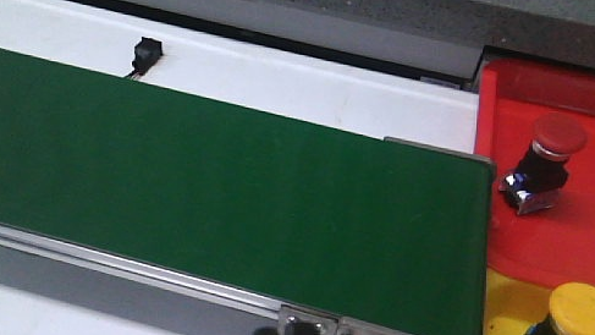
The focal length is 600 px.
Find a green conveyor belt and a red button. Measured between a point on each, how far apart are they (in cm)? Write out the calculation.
Green conveyor belt: at (302, 213), depth ≈ 37.6 cm
Red button: at (560, 133), depth ≈ 42.8 cm
Difference across the image ≈ 19.2 cm
Depth difference = 42.8 - 37.6 = 5.2 cm
Straight-line distance = √(difference across the image² + depth difference²) = √(19.2² + 5.2²) = 19.9 cm
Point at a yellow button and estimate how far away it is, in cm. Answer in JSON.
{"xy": [584, 313], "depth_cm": 33.4}
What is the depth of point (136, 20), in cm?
61.6
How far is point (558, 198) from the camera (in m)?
0.494
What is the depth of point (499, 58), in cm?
55.4
